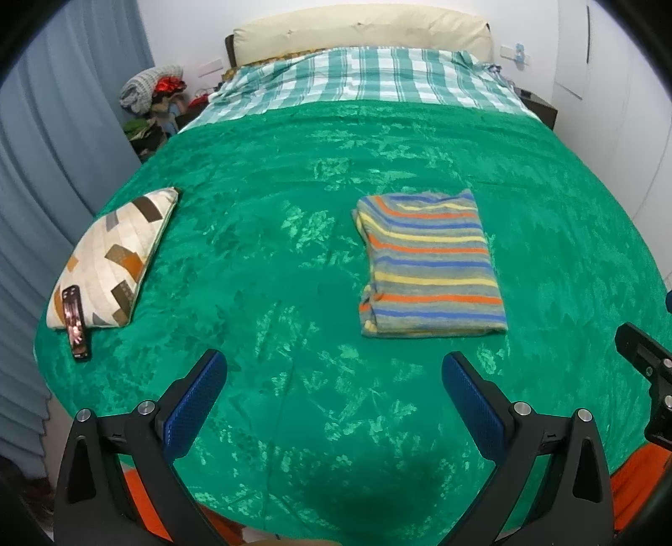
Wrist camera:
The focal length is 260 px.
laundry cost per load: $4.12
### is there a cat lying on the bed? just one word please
no

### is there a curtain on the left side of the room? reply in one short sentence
yes, a blue-grey curtain hangs on the left.

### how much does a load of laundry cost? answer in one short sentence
a load of laundry costs $4.12.

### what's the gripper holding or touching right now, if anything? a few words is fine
nothing, the jaws are empty

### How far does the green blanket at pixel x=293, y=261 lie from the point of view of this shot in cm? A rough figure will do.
38

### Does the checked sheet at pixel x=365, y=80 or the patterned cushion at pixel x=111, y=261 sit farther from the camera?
checked sheet

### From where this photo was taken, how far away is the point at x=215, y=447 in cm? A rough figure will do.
23

